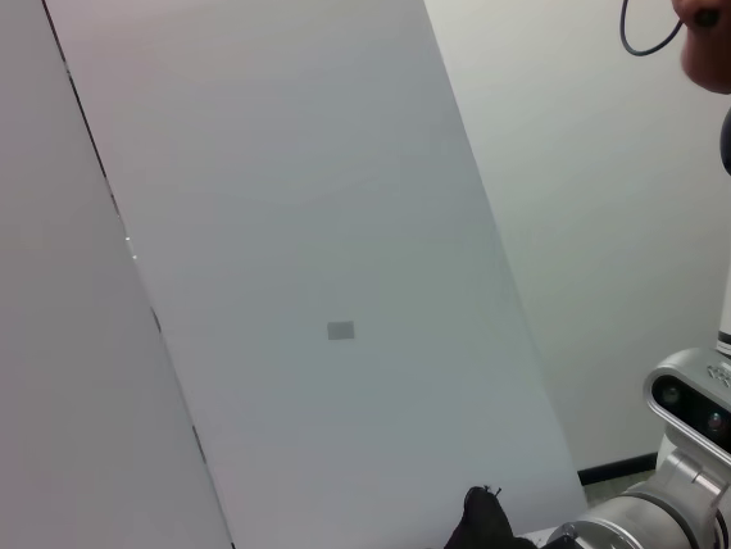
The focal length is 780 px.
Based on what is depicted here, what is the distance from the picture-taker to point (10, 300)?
68.9 cm

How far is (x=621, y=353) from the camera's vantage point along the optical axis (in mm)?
2048

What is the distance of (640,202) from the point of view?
6.562 feet

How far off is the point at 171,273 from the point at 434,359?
1.018 ft

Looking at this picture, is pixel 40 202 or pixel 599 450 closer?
pixel 40 202

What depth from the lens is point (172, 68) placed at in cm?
86.0

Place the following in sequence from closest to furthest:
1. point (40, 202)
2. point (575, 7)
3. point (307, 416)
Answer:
point (40, 202) < point (307, 416) < point (575, 7)

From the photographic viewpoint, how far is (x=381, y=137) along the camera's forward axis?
85.4 cm

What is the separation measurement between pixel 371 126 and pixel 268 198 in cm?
13.8

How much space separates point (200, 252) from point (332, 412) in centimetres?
23.4

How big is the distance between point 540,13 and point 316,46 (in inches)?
50.27

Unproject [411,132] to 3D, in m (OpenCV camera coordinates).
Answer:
(0.049, -0.154, 0.851)

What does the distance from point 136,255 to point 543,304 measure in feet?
4.520

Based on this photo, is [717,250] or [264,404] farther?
[717,250]

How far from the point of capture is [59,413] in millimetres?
707

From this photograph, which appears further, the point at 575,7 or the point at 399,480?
the point at 575,7

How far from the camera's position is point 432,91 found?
84.7 centimetres

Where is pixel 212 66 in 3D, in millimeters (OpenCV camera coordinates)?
(-166, -226, 857)

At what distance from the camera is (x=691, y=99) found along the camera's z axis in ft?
6.422

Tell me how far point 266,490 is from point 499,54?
1416 millimetres

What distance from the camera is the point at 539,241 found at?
2.032m

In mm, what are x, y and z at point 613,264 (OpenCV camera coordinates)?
(641, -25, 2024)

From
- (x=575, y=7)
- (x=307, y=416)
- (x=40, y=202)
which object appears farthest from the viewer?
(x=575, y=7)
